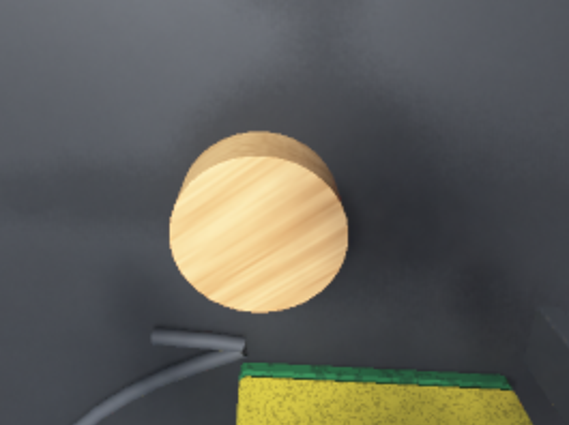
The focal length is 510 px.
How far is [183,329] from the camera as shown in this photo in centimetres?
18.1

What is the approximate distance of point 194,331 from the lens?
0.179m

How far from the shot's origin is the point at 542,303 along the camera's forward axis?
0.179 m

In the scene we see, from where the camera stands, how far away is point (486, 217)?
0.164 m

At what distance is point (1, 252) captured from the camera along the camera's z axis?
0.165 meters

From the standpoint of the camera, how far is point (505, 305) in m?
0.180

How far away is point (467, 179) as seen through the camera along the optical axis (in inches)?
6.20

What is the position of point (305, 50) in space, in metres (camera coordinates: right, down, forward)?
(0.006, -0.045, 0.138)

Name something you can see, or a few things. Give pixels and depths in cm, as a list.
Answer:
- cylinder (258, 224): 14.0 cm

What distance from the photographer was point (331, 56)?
139mm
